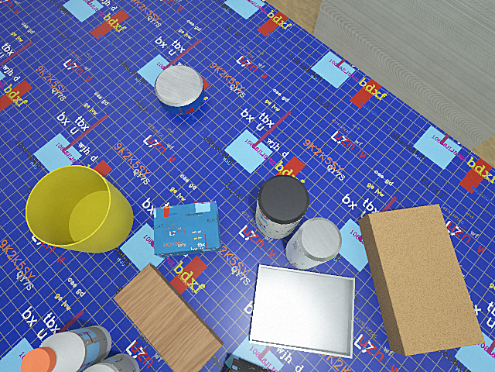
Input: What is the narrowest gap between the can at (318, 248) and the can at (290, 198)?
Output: about 0.7 cm
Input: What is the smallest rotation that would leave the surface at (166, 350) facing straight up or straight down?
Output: about 0 deg
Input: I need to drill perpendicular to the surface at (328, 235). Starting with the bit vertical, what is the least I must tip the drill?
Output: about 0 deg
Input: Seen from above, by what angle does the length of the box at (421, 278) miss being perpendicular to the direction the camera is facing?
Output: about 82 deg
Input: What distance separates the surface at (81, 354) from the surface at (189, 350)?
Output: about 13.3 cm
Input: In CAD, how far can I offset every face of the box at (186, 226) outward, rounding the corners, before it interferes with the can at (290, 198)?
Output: about 5.8 cm
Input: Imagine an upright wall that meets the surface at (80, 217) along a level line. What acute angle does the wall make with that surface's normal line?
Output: about 0 deg
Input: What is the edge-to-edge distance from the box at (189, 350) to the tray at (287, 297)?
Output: about 3.7 cm
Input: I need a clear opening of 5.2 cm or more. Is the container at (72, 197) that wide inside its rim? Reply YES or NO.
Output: YES
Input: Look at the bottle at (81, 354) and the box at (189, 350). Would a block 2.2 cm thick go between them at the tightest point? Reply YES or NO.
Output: YES
